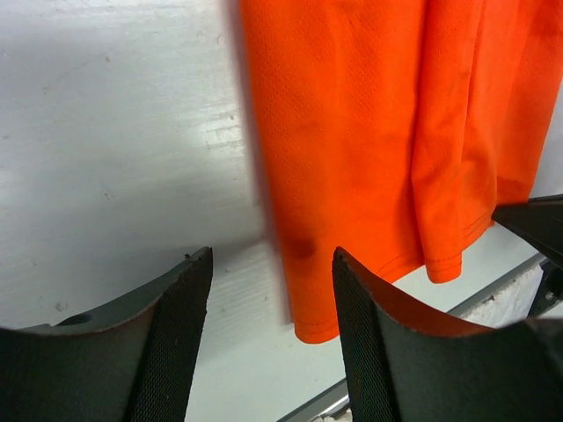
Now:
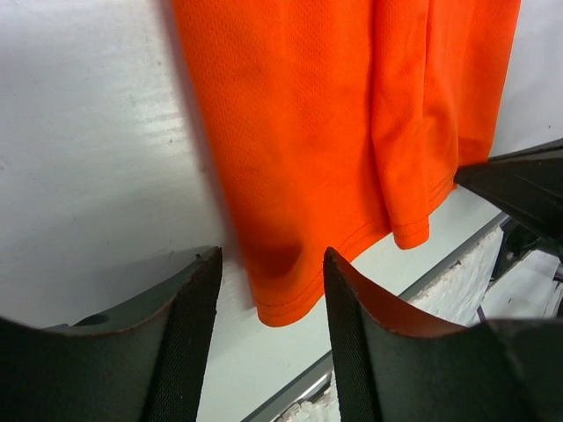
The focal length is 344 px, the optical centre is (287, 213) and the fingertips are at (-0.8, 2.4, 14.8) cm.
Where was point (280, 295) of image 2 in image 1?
[316, 314]
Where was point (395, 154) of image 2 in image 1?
[432, 194]
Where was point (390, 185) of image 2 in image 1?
[425, 222]
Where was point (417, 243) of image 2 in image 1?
[449, 279]
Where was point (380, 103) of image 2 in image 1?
[421, 149]
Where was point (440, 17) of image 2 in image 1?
[483, 73]
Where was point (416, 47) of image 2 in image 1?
[458, 100]
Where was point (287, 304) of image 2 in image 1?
[322, 324]
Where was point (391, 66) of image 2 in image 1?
[434, 117]
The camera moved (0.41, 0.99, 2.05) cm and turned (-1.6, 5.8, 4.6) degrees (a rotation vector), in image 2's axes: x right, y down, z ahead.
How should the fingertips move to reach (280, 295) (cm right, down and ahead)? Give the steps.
In image 1: (316, 314)
Lens distortion: small
Without the rotation = (316, 314) rotated by (1.6, -5.8, -4.6) degrees = (289, 302)
Parallax in x = 289 - 280 = 9 px, too small to triangulate
Depth ~ 16.3 cm
Right of the camera = (x - centre x) * depth / focal length = (280 - 287) * 16.3 / 344 = -0.3 cm
Down from the camera = (y - centre y) * depth / focal length = (295 - 213) * 16.3 / 344 = 3.9 cm
Offset = (right, down, depth) - fingertips = (-0.3, 3.9, 16.3) - (-0.8, 2.4, 14.8) = (0.5, 1.5, 1.5) cm
Between the fingers? no
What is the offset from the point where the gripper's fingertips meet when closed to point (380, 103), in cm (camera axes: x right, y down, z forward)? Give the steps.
In image 1: (421, 149)
Lens distortion: small
Without the rotation = (421, 149) rotated by (1.6, -5.8, -4.6) degrees = (377, 132)
Parallax in y = 132 - 103 = 29 px
Pixels from centre = 132 - 213 = -81 px
Depth = (focal length * move down - pixels from centre * move ahead) / parallax = (344 * 0.99 - (-81) * 2.05) / 29 = (340.56 - (-166.05)) / 29 = 506.61 / 29 = 17.5 cm
Right of the camera = (x - centre x) * depth / focal length = (380 - 287) * 17.5 / 344 = 4.7 cm
Down from the camera = (y - centre y) * depth / focal length = (103 - 213) * 17.5 / 344 = -5.6 cm
Offset = (right, down, depth) - fingertips = (4.7, -5.6, 17.5) - (-0.8, 2.4, 14.8) = (5.5, -8.0, 2.7) cm
Between the fingers? no
